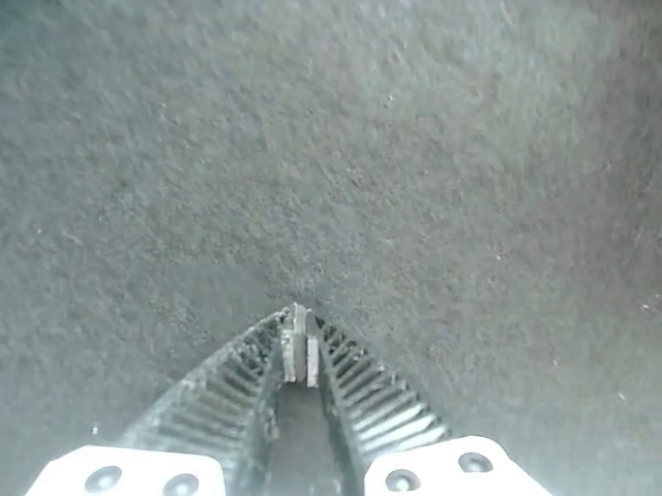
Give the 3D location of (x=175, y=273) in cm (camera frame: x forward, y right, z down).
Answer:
(12.3, -3.9, 0.9)

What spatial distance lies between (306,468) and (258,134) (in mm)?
88

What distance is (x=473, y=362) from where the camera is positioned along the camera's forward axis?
0.133 metres

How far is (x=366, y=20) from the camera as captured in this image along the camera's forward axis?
12.3 cm

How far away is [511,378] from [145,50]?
13.2cm

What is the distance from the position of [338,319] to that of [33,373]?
3.17 inches

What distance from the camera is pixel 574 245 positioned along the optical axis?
13.2cm

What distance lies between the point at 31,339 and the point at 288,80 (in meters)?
0.094

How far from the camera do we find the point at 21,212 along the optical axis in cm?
11.9

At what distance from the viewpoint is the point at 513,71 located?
0.418ft

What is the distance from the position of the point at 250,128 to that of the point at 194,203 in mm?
24

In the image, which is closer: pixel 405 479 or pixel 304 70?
pixel 405 479

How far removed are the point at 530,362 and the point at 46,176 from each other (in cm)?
13.9

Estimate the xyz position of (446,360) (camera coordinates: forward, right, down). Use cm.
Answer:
(13.2, 3.4, 3.3)

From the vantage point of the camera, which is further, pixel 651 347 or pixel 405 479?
pixel 651 347

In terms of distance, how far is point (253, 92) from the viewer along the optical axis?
122mm

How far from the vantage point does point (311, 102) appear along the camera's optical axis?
12.3 cm

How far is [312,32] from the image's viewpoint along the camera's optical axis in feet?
0.400

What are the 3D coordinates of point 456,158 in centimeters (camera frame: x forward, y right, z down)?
(12.8, 3.5, -2.2)

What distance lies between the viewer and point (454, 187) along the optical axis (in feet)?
0.420
